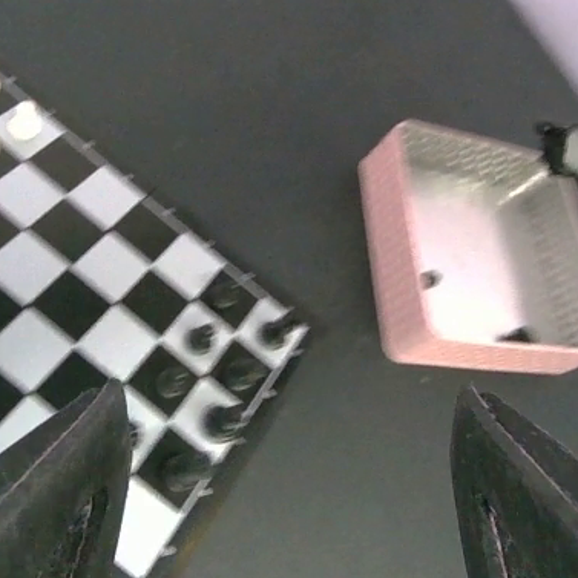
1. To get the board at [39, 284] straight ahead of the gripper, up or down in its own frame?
Down
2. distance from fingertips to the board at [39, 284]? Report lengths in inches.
Approximately 10.2 in
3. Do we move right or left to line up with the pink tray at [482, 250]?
Right
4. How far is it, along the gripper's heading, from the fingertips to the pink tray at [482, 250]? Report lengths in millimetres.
Approximately 360 mm
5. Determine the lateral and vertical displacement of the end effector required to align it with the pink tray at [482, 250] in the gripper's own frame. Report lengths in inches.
6.0 in right; 6.5 in down
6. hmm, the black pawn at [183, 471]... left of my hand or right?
Left
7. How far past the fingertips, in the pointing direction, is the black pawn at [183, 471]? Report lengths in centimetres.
Approximately 14.2 cm
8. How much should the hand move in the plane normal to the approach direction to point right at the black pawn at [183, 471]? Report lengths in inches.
2.2 in left; 6.8 in down
